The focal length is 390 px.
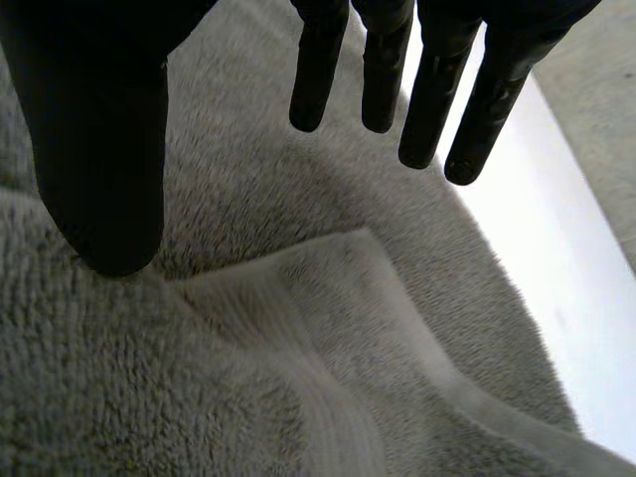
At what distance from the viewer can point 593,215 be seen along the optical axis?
19.87 inches

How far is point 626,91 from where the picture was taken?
53.6cm

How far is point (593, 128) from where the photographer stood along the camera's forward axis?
0.56m

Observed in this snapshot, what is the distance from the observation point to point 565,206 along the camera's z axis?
458 mm

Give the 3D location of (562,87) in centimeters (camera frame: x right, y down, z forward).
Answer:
(39.1, -23.2, 61.0)

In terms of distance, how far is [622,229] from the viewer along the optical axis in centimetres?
51.1

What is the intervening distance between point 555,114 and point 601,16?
0.15 m

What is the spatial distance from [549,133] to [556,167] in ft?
0.26

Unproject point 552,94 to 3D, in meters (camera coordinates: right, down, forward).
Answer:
(0.380, -0.225, 0.621)

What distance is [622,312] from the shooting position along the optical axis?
1.377 feet

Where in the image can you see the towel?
(299, 328)

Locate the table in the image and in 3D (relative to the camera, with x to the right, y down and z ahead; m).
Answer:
(587,229), at (0.331, -0.007, 0.469)

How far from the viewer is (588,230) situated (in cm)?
47.0

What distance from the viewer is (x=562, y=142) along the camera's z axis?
57.3 cm

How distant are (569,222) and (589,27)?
1.183 feet

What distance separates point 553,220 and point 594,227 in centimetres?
11.6
